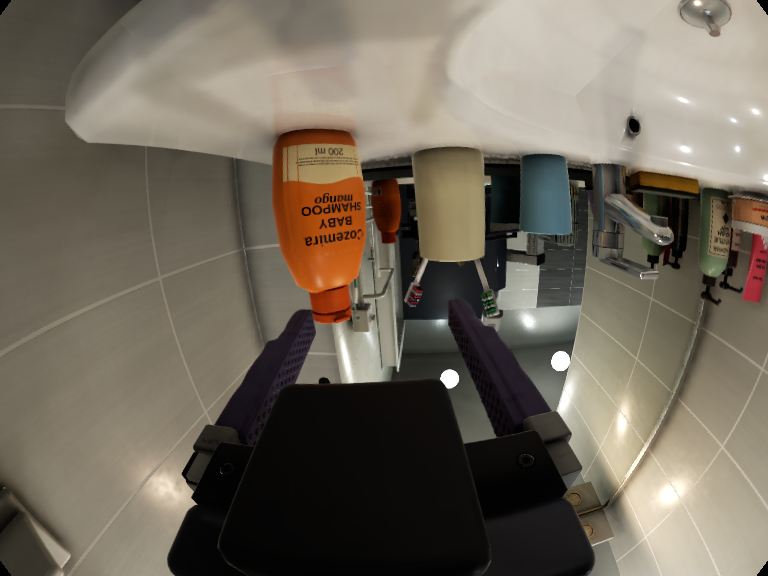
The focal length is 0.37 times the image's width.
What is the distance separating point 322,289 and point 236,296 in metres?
0.313

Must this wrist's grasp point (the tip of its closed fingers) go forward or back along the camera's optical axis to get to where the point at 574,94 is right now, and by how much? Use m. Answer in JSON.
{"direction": "forward", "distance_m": 0.021}

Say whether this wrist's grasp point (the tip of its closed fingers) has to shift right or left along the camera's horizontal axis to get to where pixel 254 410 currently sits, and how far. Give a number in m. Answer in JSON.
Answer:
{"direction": "left", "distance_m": 0.042}

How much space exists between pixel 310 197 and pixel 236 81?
0.093 metres

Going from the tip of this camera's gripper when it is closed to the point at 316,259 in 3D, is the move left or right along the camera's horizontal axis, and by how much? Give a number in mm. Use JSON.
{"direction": "left", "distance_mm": 42}

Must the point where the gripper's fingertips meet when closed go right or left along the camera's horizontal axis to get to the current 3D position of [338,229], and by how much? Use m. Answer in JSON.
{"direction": "left", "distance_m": 0.028}

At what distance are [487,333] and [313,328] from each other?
98 mm

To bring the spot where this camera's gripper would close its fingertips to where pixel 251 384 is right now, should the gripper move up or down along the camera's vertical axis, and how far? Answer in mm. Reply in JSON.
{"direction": "down", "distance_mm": 20}

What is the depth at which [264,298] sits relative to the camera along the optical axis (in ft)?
1.563

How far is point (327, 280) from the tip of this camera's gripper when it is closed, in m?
0.049

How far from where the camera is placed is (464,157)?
24.9 cm

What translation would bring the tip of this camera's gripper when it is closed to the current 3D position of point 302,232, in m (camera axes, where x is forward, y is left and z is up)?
(0.004, 0.049, 0.052)

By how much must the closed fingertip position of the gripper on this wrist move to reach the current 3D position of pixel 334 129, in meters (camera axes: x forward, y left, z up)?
(0.001, 0.031, 0.124)

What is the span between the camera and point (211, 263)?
1.213 ft

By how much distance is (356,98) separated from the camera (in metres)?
0.118

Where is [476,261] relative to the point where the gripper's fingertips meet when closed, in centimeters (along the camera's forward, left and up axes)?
(12.6, -10.2, 4.6)

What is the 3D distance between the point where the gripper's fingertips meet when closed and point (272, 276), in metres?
0.352

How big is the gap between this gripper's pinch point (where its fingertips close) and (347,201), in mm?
79

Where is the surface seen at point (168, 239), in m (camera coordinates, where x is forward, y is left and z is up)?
(0.282, 0.271, 0.061)

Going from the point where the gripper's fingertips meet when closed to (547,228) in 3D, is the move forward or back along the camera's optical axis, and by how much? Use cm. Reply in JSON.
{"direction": "forward", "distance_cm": 10.5}
